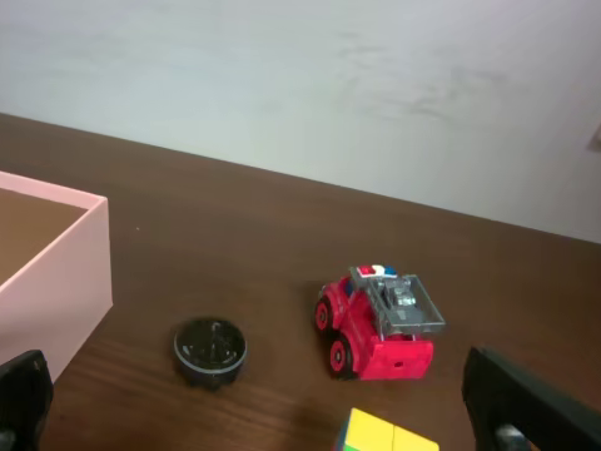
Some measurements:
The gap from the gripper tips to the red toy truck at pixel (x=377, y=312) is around 20 centimetres.
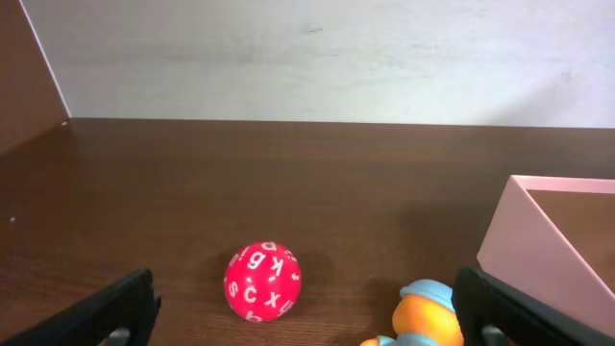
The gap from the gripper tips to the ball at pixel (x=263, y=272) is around 15 centimetres.
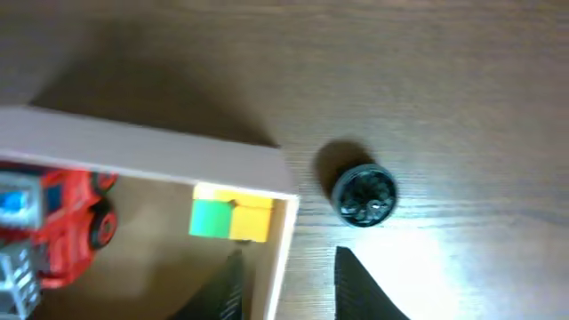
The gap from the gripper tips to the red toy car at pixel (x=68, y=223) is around 16 centimetres.
